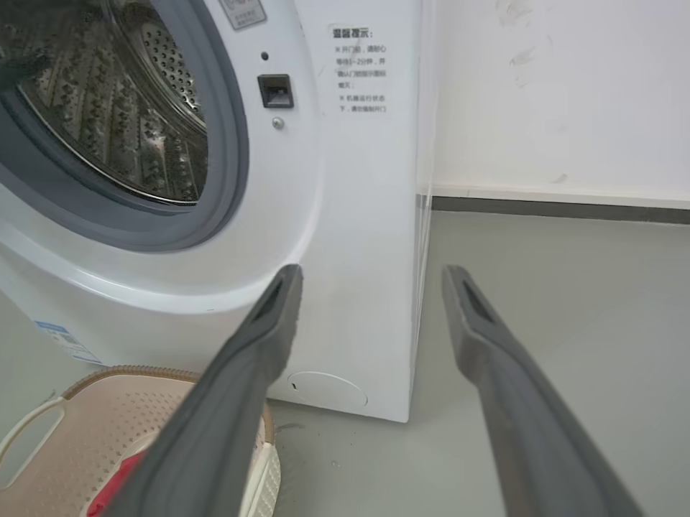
(1) is the basket at <87, 431> closer than 8.3 inches to the camera
Solution: no
(2) Tell me how far into the scene the spot at <539, 180> sits, measured from the camera. (Unit: inches) Leave out the unit.
Solution: 32.2
(3) In this photo, does the spot at <339, 464> lie less than 40 inches from the point the shot was taken from?
Solution: yes
(4) I need to know which of the spot at <235, 462> and the dark skirting strip at <577, 208> is farther from the camera.
Solution: dark skirting strip at <577, 208>
(5) How far away from the viewer does the spot at <435, 249> sit (inches)? Leave out the unit.
Solution: 32.9
(6) depth from camera for the spot at <374, 444>
(Unit: inches) Leave out the unit.
Solution: 20.5
(7) Give the depth of the spot at <485, 360> relative to the camera. (Unit: inches) Leave out the unit.
Solution: 3.1
(8) What's the depth of the spot at <340, 438> in this frame (inches)? Leave out the unit.
Solution: 21.0
